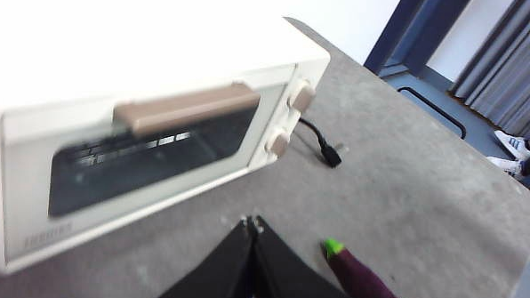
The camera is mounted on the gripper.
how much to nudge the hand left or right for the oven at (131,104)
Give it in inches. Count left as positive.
3.7
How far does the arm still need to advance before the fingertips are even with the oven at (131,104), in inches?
7.9
